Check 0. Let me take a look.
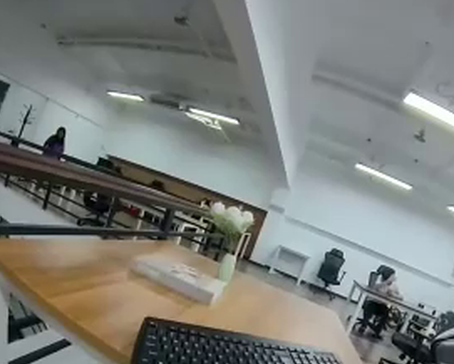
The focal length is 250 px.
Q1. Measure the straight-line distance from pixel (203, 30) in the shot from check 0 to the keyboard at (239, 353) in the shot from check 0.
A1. 14.2 ft.

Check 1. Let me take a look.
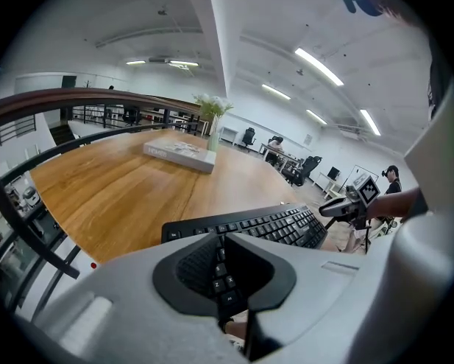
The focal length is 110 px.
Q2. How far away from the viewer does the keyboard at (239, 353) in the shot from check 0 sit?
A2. 1.3 ft.

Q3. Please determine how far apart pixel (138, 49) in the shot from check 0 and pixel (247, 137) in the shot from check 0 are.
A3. 10.3 ft.

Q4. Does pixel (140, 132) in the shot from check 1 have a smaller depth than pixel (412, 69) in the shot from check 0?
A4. Yes.

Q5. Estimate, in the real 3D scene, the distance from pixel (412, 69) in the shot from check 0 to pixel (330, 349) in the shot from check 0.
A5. 11.9 ft.

